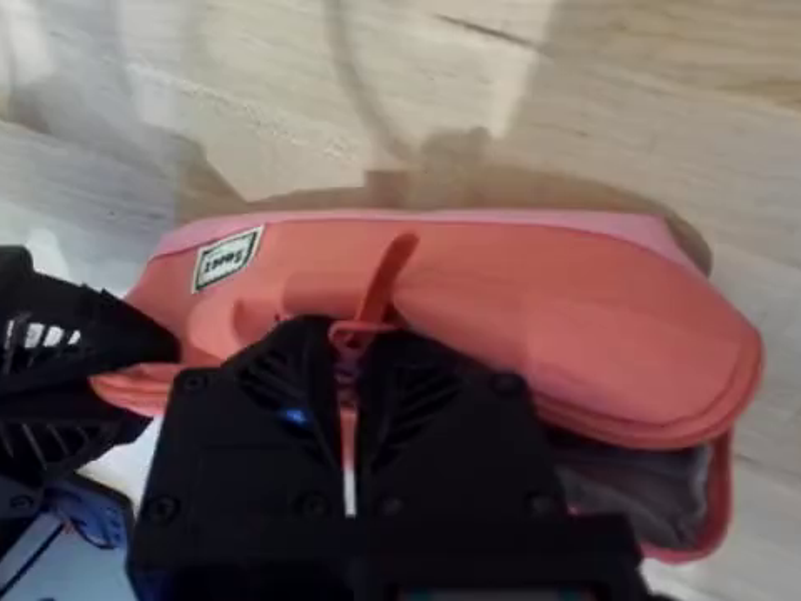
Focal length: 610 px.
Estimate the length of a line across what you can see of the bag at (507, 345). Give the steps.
Real span ≈ 22.1 cm
Endpoints: (158, 246), (740, 411)
Apparent span = sqrt((740 - 158)^2 + (411 - 246)^2) = 605 px
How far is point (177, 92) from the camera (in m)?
0.24
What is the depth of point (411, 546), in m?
0.10
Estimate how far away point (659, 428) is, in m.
0.18
